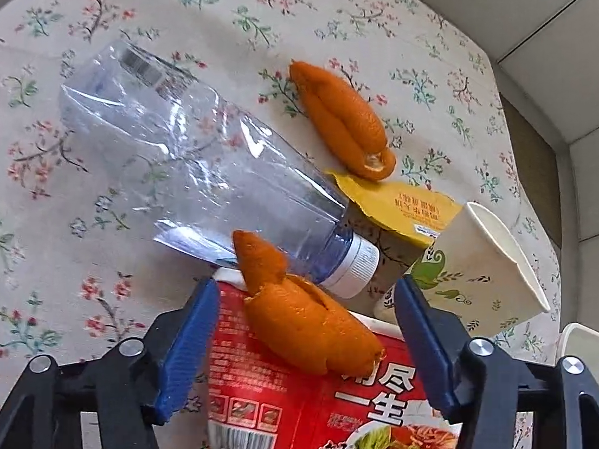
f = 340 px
Input: Tap the red wrapper @ (281, 426) on its left side, camera view. Does the red wrapper @ (281, 426) end up farther or closer, relative to the yellow wrapper @ (417, 213)?
A) closer
B) farther
Output: A
Input: If this photo were flipped upside down, would the yellow wrapper @ (417, 213) appear below the orange peel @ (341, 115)?
A) no
B) yes
Output: A
Input: If the orange peel and the red wrapper @ (281, 426) were slid sideways until both sat on one line of sight from the camera, which would block the view of the other, the red wrapper @ (281, 426) or the orange peel?
A) the red wrapper
B) the orange peel
Output: A
Input: Reading the image from left to right, which do you come to first, the yellow wrapper @ (417, 213) or the red wrapper @ (281, 426)?
A) the yellow wrapper
B) the red wrapper
Output: B
Input: In a camera coordinate system whose z axis points into the scene, would the orange peel sit at a higher z than the red wrapper @ (281, 426)?
A) yes
B) no
Output: A
